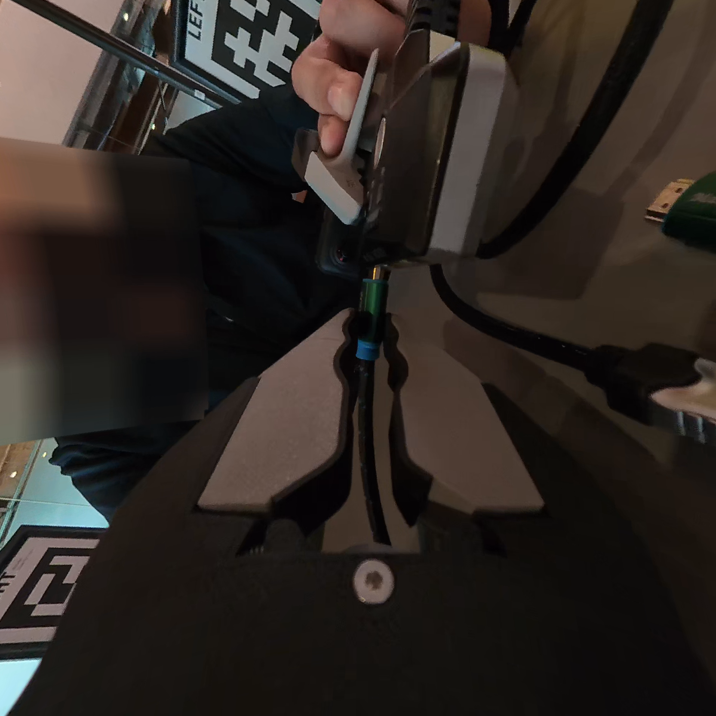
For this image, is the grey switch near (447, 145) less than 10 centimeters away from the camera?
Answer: Yes.
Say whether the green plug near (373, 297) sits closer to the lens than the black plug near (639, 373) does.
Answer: No.
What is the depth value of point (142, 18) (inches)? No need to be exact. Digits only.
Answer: 133
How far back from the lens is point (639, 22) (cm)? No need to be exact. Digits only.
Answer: 7
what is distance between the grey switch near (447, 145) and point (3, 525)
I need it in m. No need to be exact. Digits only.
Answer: 5.37
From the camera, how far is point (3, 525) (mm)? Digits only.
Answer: 3704
